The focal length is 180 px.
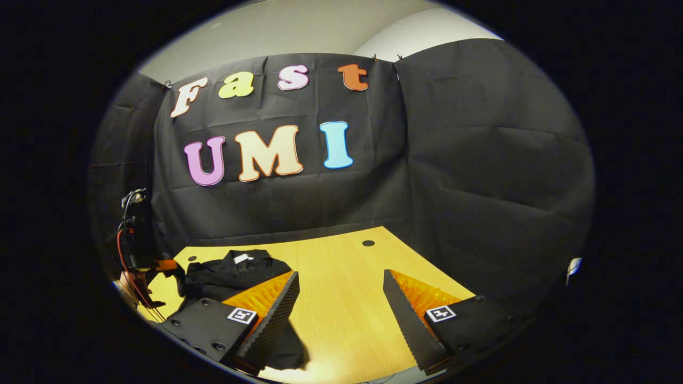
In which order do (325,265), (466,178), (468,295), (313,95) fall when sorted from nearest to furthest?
(468,295)
(325,265)
(466,178)
(313,95)

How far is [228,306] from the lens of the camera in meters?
0.069

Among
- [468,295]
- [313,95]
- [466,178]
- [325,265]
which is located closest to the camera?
[468,295]

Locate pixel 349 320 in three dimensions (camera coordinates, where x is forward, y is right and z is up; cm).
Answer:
(34.7, 3.1, -31.2)

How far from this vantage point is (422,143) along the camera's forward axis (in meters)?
0.880

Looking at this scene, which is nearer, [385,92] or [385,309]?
[385,309]

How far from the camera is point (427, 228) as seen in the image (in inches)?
38.99

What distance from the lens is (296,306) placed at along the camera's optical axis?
0.401m

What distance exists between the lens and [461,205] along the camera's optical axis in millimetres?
740

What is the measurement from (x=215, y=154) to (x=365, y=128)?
0.867 meters

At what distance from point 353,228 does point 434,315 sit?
1.009m

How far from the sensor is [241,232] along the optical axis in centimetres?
90.1

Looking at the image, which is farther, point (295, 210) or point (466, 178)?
point (295, 210)

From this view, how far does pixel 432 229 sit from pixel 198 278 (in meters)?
1.225

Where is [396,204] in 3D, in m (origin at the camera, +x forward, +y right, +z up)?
(1.061, 0.377, 0.031)

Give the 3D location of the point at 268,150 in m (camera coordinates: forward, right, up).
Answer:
(0.832, -0.357, 0.347)

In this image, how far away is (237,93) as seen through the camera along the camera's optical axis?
695 mm

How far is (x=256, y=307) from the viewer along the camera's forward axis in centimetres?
8.2

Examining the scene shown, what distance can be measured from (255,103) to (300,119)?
11.76 inches

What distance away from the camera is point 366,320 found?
0.341 m

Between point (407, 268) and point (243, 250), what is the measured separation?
2.320 ft

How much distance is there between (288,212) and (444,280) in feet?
2.690

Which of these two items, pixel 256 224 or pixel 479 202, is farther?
pixel 256 224
